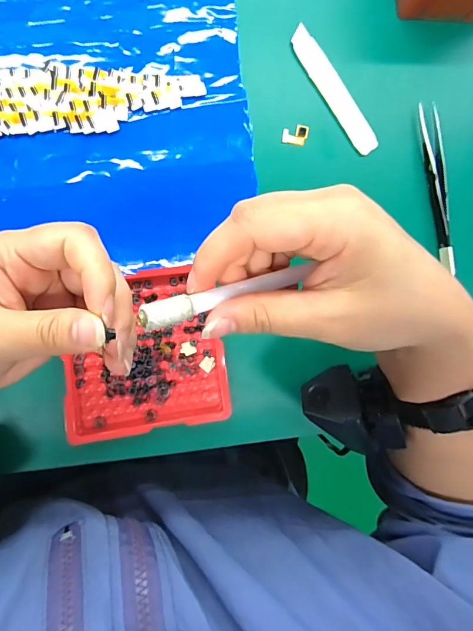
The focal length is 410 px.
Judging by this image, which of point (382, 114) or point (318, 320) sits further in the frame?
point (382, 114)

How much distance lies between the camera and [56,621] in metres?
0.203

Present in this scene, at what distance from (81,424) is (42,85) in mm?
219

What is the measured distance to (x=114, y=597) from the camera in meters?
0.214

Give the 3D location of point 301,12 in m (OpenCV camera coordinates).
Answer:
(0.048, -0.224, 0.278)

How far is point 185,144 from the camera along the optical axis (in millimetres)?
268

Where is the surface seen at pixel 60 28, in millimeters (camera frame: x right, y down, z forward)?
(-120, -195, 248)

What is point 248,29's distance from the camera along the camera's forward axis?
0.890 ft

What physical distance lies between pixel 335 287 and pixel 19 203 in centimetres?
20.5

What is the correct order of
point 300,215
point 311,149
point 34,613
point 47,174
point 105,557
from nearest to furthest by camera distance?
point 300,215, point 34,613, point 105,557, point 47,174, point 311,149

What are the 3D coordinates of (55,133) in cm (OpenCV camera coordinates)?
(-12.0, -12.1, 25.0)

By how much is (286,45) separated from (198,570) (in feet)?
1.102

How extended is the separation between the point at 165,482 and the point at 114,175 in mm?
215

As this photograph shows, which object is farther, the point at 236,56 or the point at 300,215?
the point at 236,56

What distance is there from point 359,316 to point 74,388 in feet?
0.574

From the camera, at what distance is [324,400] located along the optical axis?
0.234 m

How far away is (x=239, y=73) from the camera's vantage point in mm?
272

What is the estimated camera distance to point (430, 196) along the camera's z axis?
30.2cm

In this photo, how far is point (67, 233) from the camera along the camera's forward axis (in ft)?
0.510

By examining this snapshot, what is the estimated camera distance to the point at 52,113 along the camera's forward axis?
0.246 metres

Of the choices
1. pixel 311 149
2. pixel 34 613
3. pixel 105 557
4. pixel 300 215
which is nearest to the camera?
pixel 300 215

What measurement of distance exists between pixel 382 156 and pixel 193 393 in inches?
8.51

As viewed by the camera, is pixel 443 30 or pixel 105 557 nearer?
pixel 105 557
